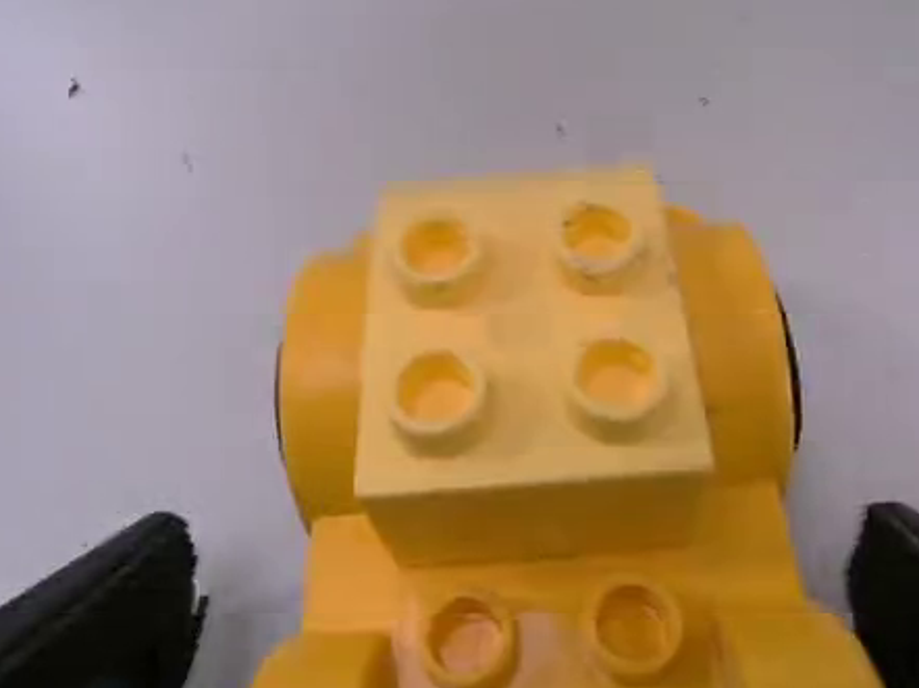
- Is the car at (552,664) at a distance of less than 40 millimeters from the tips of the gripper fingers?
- Yes
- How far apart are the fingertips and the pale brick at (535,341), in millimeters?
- Approximately 30 millimeters
